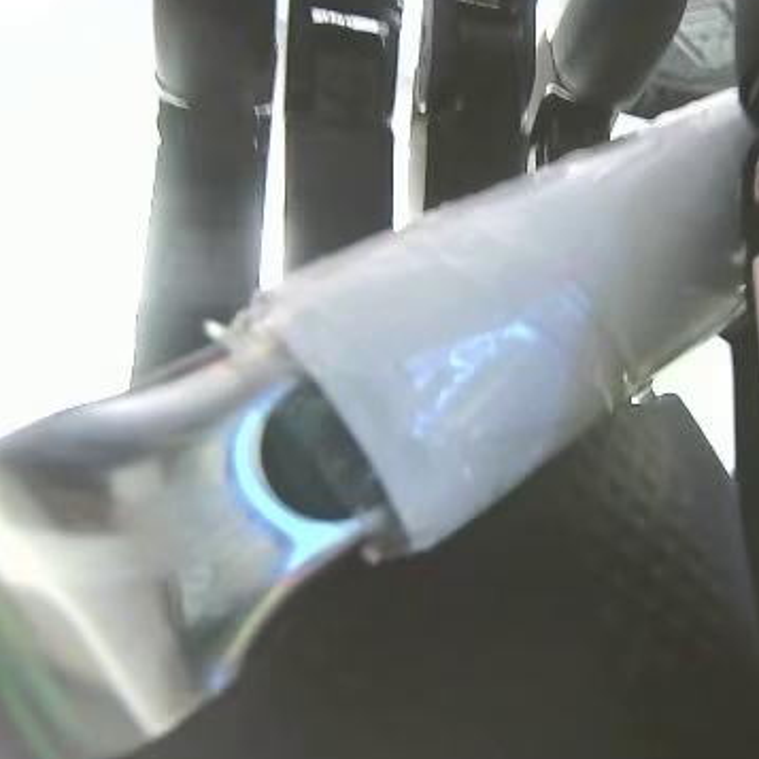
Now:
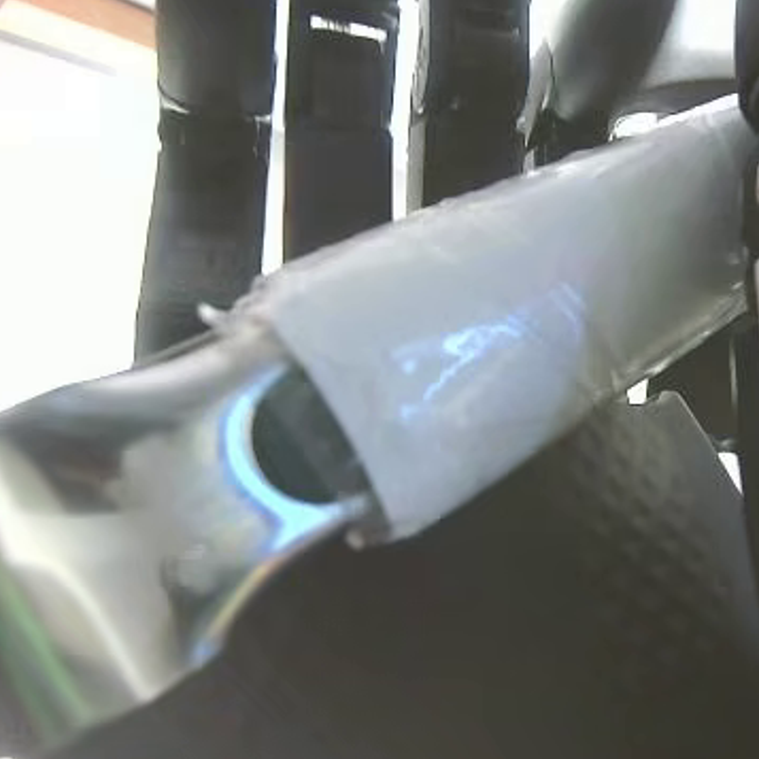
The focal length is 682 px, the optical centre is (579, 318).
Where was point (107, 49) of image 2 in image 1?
out of view
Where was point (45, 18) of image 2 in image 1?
out of view
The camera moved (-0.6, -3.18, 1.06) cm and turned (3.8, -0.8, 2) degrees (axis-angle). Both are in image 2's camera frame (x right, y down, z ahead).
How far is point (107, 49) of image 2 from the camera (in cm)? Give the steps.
Same point in image 1: out of view, so can't triangulate
Depth ≈ 23.2 cm
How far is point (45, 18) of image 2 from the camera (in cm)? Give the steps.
Same point in image 1: out of view, so can't triangulate
Depth ≈ 20.8 cm
